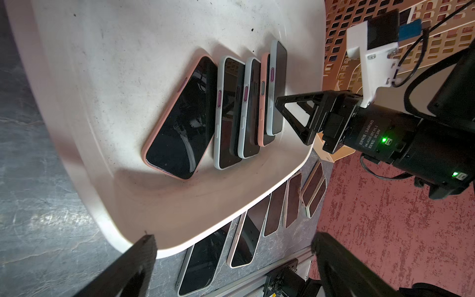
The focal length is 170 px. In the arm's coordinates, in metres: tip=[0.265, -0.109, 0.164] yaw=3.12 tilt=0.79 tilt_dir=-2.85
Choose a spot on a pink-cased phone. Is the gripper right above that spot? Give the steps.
Pink-cased phone: pixel (159, 125)
Spot straight below the gripper: (150, 169)
Error right in the picture ≈ 0.014 m
Error up in the picture ≈ 0.048 m
Picture right, in the arm's axes = (cos(yaw), sin(yaw)) = (cos(3.12), sin(3.12)) = (-1.000, 0.022)
Picture up, in the arm's axes = (-sin(yaw), cos(yaw)) = (-0.022, -1.000)
Move = error right × picture right + error up × picture up = 0.014 × (-1.000, 0.022) + 0.048 × (-0.022, -1.000) = (-0.015, -0.048) m
Target = tip + move = (0.265, -0.109) + (-0.015, -0.048) = (0.250, -0.157) m
Length of the move = √((-0.015)² + (-0.048)²) = 0.050 m
Lined up (within 0.02 m)? 0.050 ≥ 0.02, so no
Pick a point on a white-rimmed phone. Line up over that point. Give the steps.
White-rimmed phone: pixel (276, 84)
Spot straight below the gripper: (150, 169)
Error right in the picture ≈ 0.192 m
Error up in the picture ≈ 0.098 m
Picture right, in the arm's axes = (cos(yaw), sin(yaw)) = (cos(3.12), sin(3.12)) = (-1.000, 0.022)
Picture up, in the arm's axes = (-sin(yaw), cos(yaw)) = (-0.022, -1.000)
Move = error right × picture right + error up × picture up = 0.192 × (-1.000, 0.022) + 0.098 × (-0.022, -1.000) = (-0.194, -0.094) m
Target = tip + move = (0.265, -0.109) + (-0.194, -0.094) = (0.071, -0.203) m
Length of the move = √((-0.194)² + (-0.094)²) = 0.216 m
Lined up before the move (within 0.02 m)? 0.216 ≥ 0.02, so no
